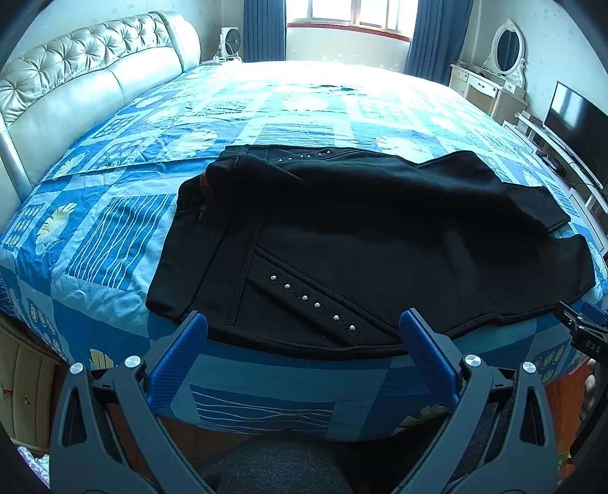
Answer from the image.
**Which object has the greater depth, the point at column 329, row 260 or the bed seen at column 114, row 228? If it isn't there, say "null".**
The bed seen at column 114, row 228

**the depth at the point at column 159, row 138?**
42.7 cm

**Report the depth value at the point at column 114, row 212.**
26.8 cm

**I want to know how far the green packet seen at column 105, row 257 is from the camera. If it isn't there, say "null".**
null

**Where in the image do you see the black pants, and how far from the camera (in cm)? If it isn't there, say "null".**
column 365, row 236, 23.4 cm

